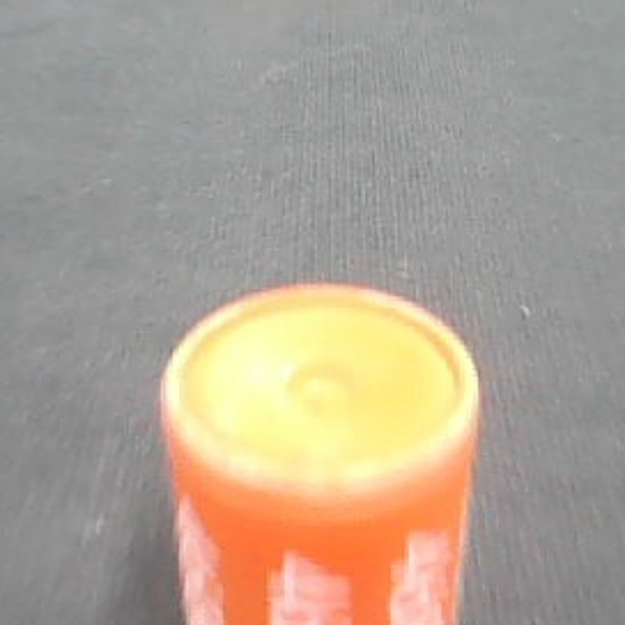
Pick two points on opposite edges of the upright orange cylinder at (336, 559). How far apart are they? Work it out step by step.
Real size ~ 4.1 cm
Edge pixels: (178, 559), (463, 559)
Size in the image = 463 - 178 = 285 px
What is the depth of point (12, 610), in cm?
21.9
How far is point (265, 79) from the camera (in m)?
0.407
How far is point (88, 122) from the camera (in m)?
0.377
